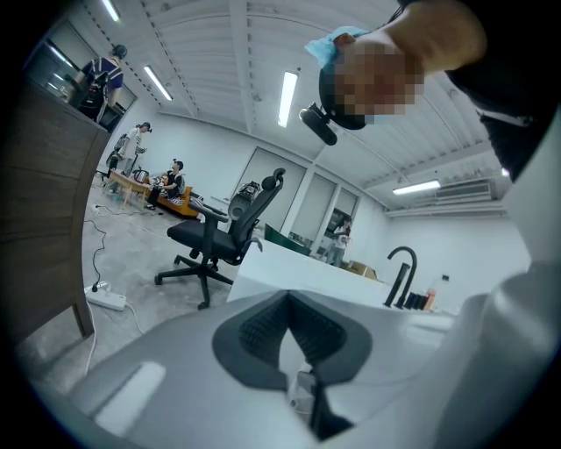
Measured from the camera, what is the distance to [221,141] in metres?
3.08

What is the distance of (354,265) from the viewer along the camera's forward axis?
2695 millimetres

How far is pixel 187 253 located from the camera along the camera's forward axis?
51.19 inches

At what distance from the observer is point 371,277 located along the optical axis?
2.36m

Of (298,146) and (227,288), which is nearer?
(227,288)

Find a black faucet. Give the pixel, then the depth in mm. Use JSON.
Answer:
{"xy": [401, 274], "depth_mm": 390}

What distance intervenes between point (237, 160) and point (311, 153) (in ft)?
6.47

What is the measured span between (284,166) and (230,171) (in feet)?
4.76

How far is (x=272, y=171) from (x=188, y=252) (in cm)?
279.7

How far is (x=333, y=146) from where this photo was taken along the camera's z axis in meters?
2.60

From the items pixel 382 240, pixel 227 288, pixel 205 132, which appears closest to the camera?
pixel 227 288

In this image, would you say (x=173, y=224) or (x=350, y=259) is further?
(x=350, y=259)

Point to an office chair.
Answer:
(219, 236)

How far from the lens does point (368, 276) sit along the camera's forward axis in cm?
234.5

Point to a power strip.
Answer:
(105, 300)

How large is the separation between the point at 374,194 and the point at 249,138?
154.72 inches

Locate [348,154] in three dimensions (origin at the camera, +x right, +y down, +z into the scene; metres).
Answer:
(1.515, -1.591, 2.609)

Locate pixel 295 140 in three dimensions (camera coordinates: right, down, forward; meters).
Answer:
(0.346, -2.087, 2.943)

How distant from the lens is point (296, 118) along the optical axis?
222.0 cm

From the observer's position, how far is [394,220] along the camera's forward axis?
353.5cm
